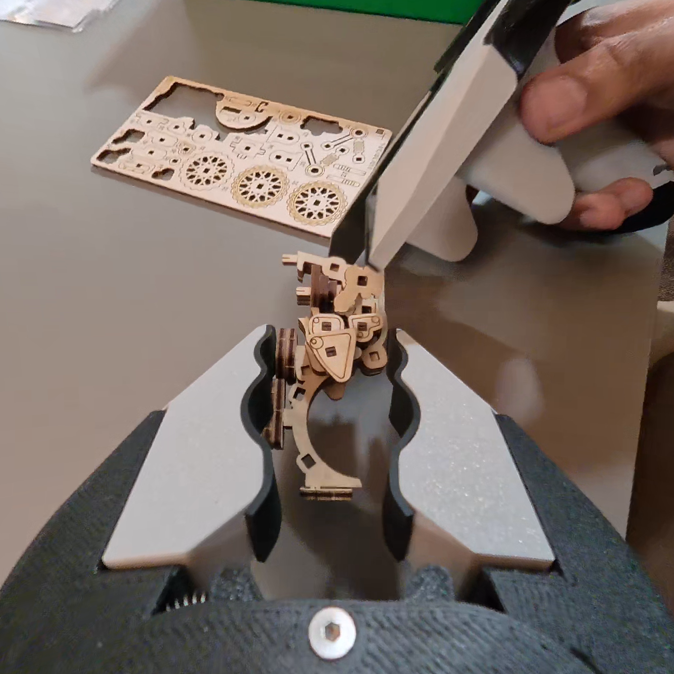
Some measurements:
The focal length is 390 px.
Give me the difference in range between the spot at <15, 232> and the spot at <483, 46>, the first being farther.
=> 11 centimetres
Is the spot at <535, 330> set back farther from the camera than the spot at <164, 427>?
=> yes
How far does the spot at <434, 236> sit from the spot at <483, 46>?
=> 8 centimetres
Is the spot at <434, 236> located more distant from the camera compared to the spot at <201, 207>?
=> no
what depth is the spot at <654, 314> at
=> 19 centimetres
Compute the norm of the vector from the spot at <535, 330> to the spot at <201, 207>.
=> 19 centimetres
